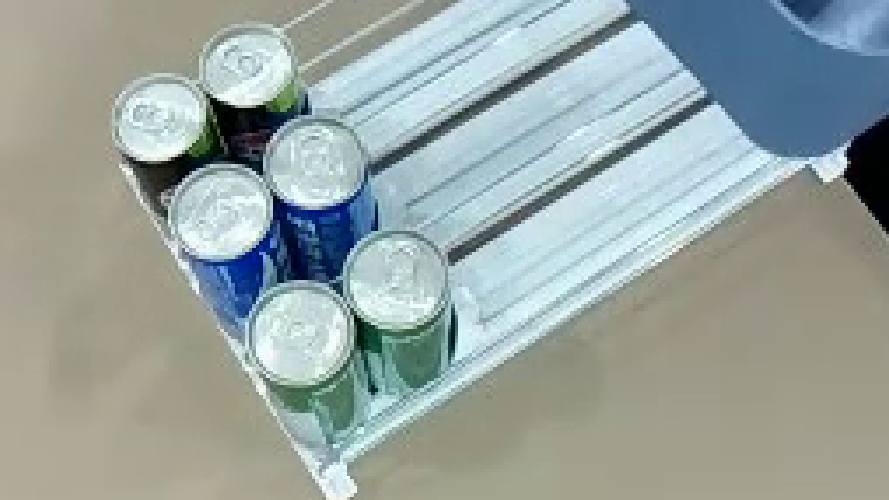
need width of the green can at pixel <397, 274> approx. 1.8 inches
